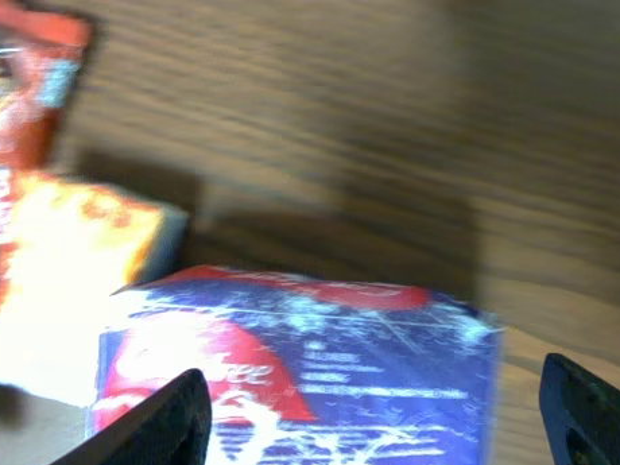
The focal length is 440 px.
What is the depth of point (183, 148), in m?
0.180
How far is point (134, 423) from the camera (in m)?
0.068
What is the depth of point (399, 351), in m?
0.125
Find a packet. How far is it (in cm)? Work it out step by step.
Location: (348, 365)
Opposite edges: (99, 364), (492, 404)
Span in pixels = sqrt((492 - 99)^2 + (404 - 364)^2) = 395 px
Actual span: about 11.3 cm
Depth = focal length * actual span / span in pixels = 440 * 11.3 / 395 = 12.6 cm
